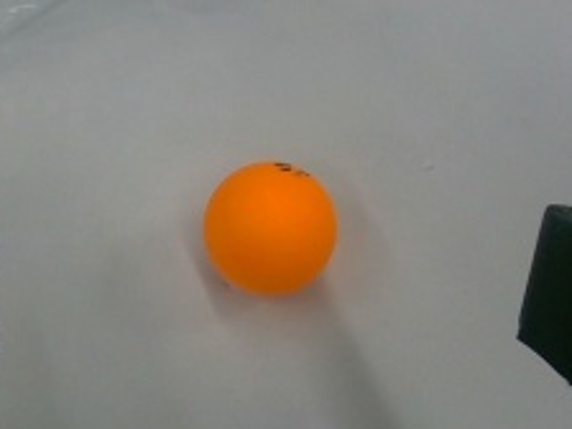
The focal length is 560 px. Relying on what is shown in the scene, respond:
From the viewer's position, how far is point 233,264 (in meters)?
0.159

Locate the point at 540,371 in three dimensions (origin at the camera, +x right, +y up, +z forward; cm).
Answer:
(7.6, -4.8, 17.5)

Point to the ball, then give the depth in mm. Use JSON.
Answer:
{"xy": [271, 228], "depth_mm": 153}

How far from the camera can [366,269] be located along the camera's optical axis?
18.6cm

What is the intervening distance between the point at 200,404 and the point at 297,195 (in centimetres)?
7.1

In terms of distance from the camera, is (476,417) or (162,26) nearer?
(476,417)

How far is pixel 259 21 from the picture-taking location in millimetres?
225

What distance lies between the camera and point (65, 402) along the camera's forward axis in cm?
16.6

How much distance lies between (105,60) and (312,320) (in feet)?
0.429

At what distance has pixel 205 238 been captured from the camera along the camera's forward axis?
16.4 cm

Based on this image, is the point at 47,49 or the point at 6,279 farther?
the point at 47,49

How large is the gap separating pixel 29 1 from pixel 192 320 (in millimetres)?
157

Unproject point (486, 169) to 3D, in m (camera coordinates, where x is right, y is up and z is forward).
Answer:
(0.068, 0.015, 0.201)

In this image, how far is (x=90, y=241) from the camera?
0.187 metres

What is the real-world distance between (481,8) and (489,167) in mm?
69

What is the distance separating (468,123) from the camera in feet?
0.683

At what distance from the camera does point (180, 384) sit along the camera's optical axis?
0.555 ft

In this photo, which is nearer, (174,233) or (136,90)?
(174,233)
